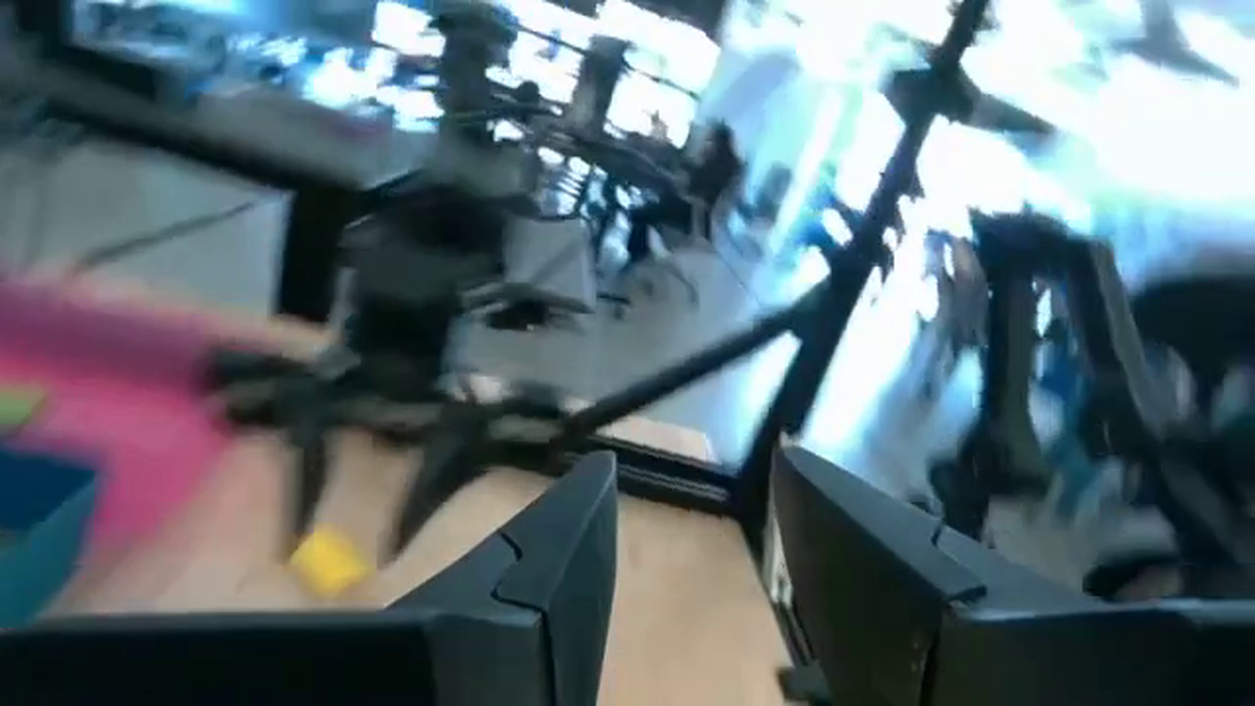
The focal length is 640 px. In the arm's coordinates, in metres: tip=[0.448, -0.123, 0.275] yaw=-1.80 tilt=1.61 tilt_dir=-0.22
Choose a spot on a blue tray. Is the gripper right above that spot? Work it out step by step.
Blue tray: at (46, 481)
Going straight down, the gripper lands: below the image
Offset right in the image ≈ -0.276 m
Offset up in the image ≈ 0.211 m
Image right, in the arm's axes = (cos(yaw), sin(yaw)) = (cos(-1.80), sin(-1.80)) = (-0.227, -0.974)
Image up, in the arm's axes = (-sin(yaw), cos(yaw)) = (0.974, -0.227)
Move = offset right * image right + offset up * image up = -0.276 * (-0.227, -0.974) + 0.211 * (0.974, -0.227) = (0.268, 0.221) m
New position = tip + move = (0.448, -0.123) + (0.268, 0.221) = (0.716, 0.098) m
Length of the move = sqrt(0.268^2 + 0.221^2) = 0.347 m
Lined up (within 0.02 m)? 0.347 >= 0.02, so no
